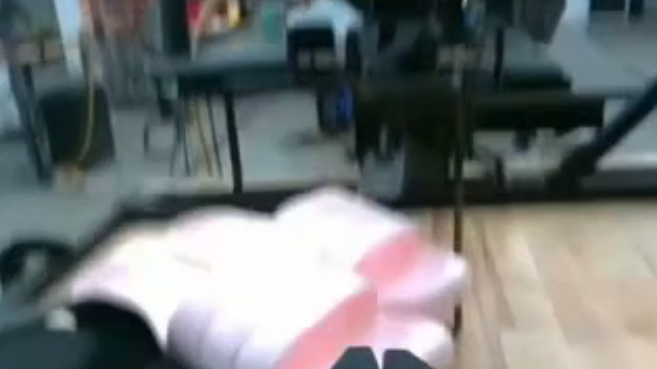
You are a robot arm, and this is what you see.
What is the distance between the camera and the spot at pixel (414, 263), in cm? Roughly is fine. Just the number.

48

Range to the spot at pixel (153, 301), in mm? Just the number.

396

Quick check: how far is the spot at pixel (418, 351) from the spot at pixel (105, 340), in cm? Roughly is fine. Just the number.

19

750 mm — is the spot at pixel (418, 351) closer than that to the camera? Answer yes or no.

yes

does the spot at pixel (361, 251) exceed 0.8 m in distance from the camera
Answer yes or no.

no

